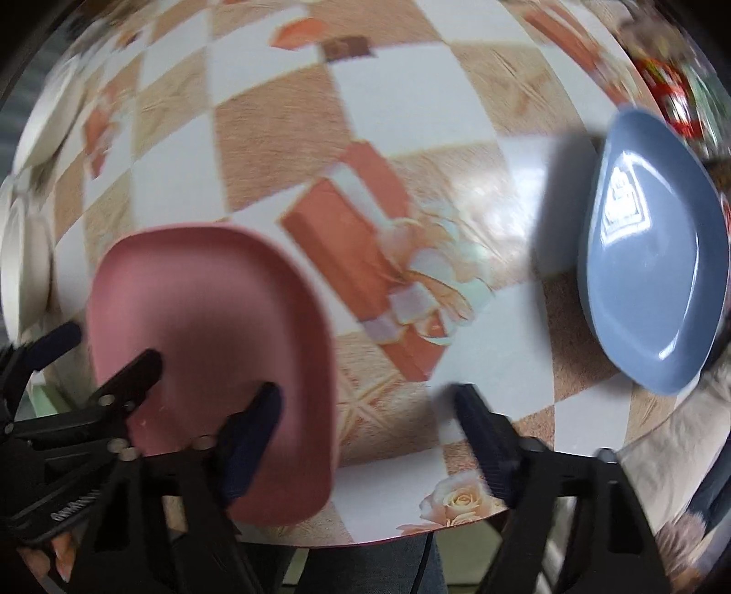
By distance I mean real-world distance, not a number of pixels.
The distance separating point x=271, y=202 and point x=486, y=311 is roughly 12.0 cm.
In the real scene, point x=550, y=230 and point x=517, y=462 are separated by 11.9 cm, point to point.
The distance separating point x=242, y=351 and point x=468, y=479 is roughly 15.3 cm.
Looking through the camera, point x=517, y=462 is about 6.8 cm away.
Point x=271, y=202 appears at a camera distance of 12.6 cm.
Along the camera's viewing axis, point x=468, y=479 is 14.5 cm out.
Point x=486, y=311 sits 13.2 cm from the camera.
